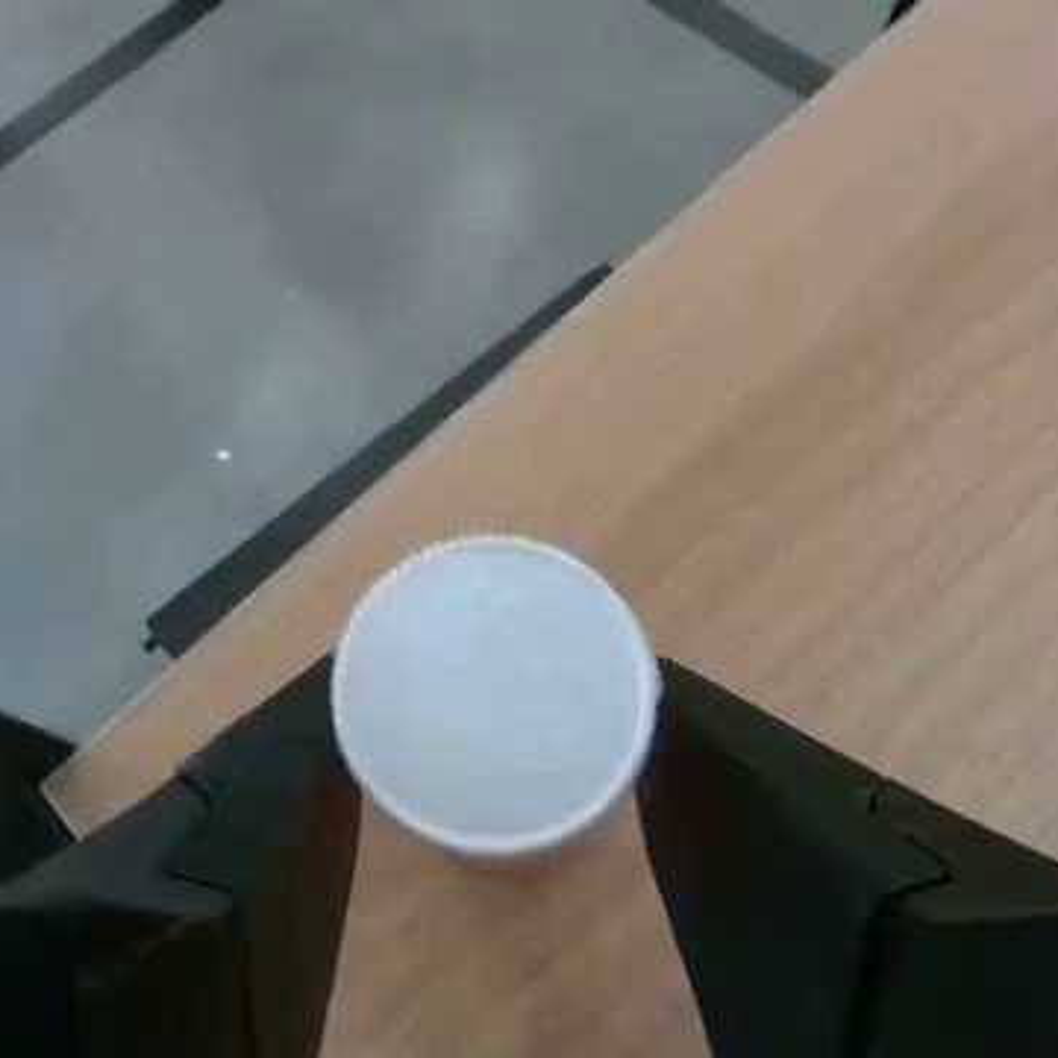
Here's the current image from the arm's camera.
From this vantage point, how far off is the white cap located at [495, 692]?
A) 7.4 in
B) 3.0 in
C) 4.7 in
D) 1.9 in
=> B
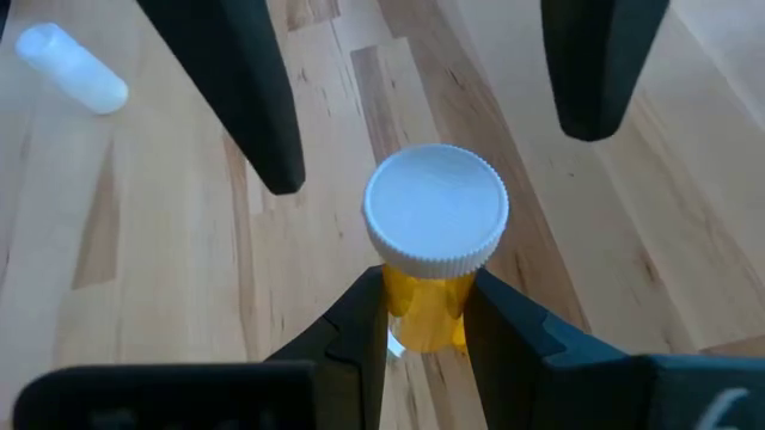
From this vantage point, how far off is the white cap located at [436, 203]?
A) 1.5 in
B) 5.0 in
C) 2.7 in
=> C
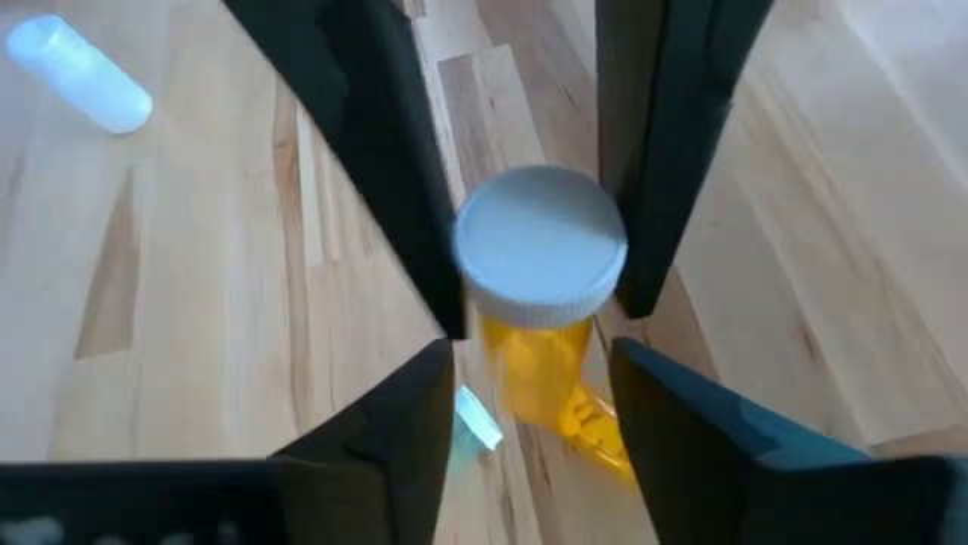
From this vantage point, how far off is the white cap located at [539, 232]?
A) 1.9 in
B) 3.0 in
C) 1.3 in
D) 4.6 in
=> B
